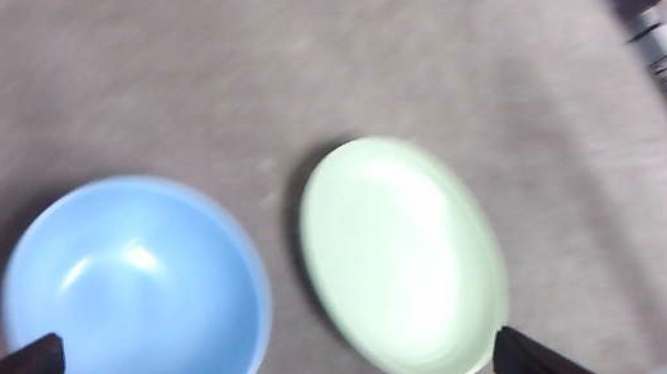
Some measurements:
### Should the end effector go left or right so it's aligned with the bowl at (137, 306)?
left

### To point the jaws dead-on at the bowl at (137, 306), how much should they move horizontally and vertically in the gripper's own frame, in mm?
88 to the left, 109 down

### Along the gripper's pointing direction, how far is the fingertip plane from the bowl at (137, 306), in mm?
203

